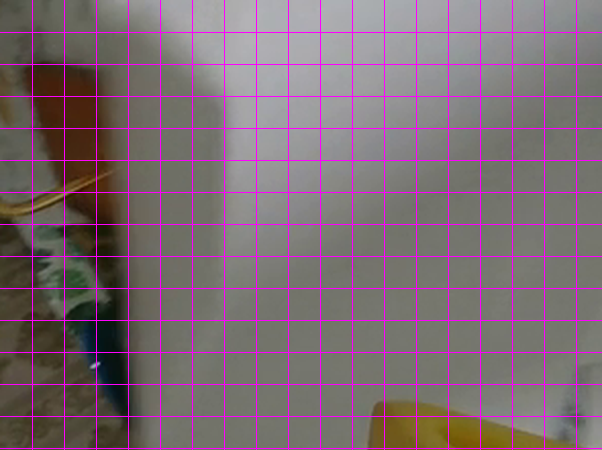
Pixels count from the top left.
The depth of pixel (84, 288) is 24.3 inches.
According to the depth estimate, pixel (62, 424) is 32.1 inches from the camera.
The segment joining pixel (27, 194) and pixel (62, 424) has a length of 9.8 inches.
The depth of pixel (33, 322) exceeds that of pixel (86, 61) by 12.8 inches.
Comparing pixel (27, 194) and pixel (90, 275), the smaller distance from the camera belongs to pixel (90, 275).
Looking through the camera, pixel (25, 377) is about 32.3 inches away.
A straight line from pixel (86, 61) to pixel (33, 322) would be 16.4 inches long.
